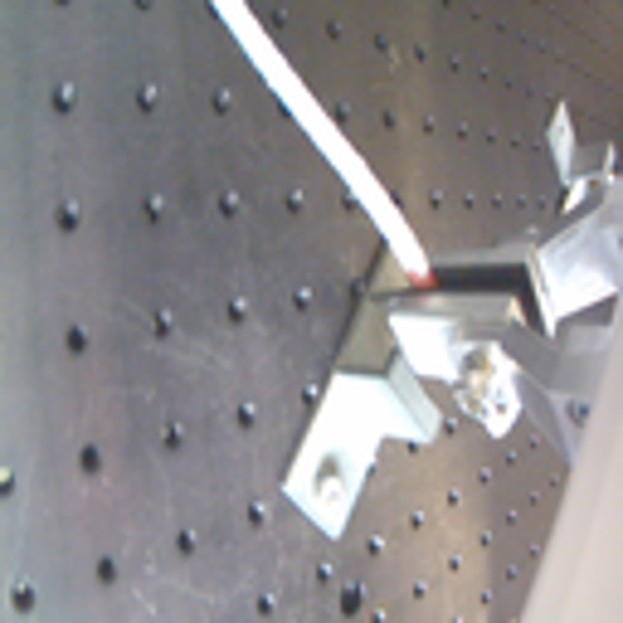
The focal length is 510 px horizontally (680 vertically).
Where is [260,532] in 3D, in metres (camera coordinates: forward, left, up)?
(0.160, 0.015, -0.055)

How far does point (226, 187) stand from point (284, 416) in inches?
2.32

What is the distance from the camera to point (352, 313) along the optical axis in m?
0.186

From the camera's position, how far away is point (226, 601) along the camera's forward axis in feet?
0.499

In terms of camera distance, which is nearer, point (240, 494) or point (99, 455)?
point (99, 455)

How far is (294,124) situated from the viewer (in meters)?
0.171

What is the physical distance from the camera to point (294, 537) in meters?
0.168

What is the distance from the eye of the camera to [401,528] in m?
0.199

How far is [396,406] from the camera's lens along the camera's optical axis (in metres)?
0.164

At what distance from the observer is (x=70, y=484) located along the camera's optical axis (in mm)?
125

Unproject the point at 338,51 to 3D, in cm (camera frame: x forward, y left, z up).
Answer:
(18.5, -1.2, 7.4)

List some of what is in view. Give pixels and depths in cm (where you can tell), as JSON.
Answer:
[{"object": "cable", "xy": [318, 133]}, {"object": "fixture", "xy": [367, 421], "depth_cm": 18.4}]

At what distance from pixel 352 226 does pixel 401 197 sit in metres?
0.029

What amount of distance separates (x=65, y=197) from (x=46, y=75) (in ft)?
0.087

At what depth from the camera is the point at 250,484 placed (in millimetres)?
159

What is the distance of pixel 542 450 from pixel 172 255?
228 mm

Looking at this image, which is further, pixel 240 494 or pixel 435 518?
pixel 435 518

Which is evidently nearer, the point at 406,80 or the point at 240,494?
the point at 240,494
